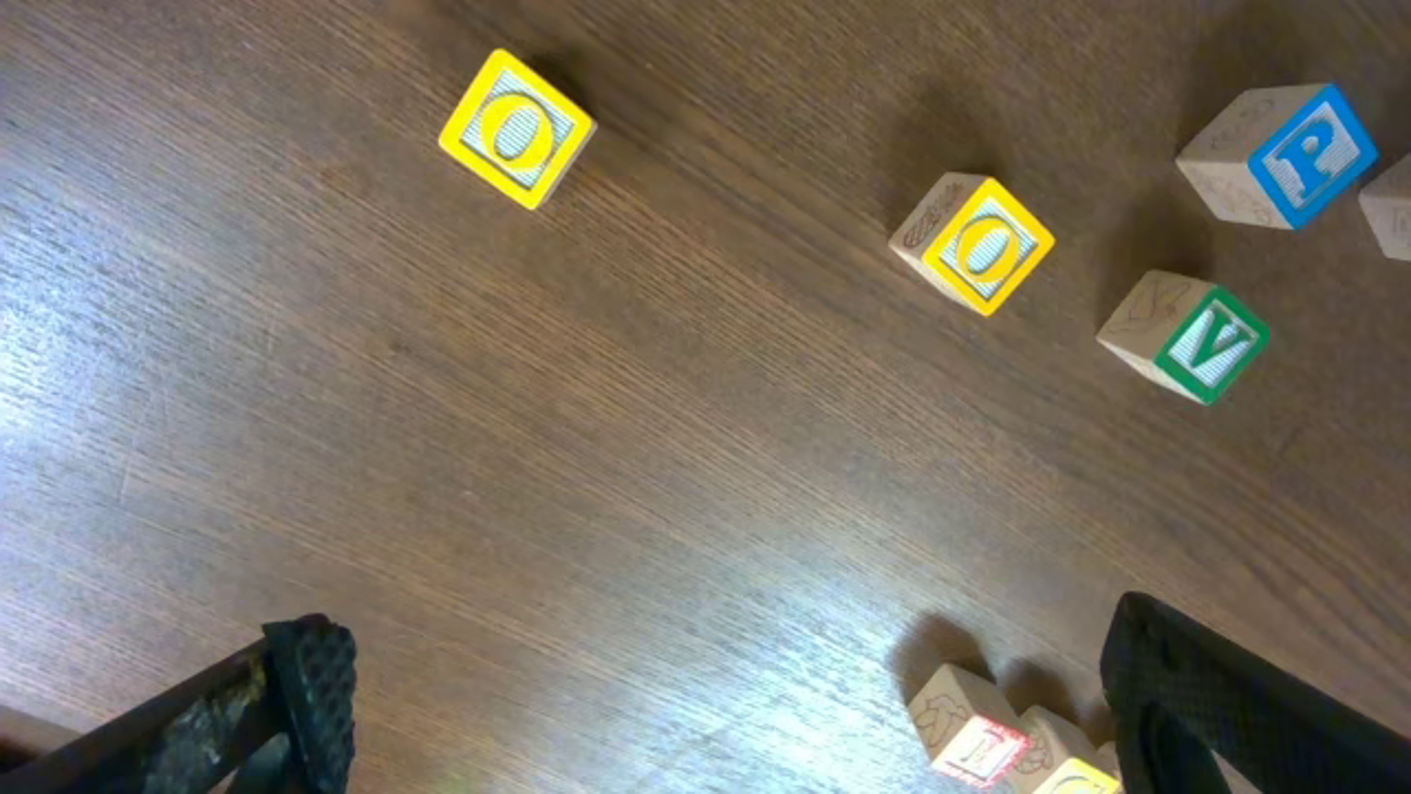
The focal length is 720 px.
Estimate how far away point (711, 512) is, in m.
0.267
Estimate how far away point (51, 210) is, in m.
0.214
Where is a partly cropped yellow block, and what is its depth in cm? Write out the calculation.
Position in the image: (516, 133)
Opposite edges: (466, 94), (568, 167)
Span in the image = √((568 - 466)² + (167 - 94)²) = 125 px
Actual span ≈ 3.1 cm
Depth = focal length · actual span / span in the image = 720 · 3.1 / 125 = 17.9 cm
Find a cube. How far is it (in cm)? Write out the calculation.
Position in the image: (1282, 153)
Opposite edges: (1233, 101), (1323, 207)
Span in the image = √((1323 - 1233)² + (207 - 101)²) = 139 px
Actual span ≈ 4.3 cm
Depth = focal length · actual span / span in the image = 720 · 4.3 / 139 = 22.3 cm
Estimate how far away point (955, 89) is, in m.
0.224
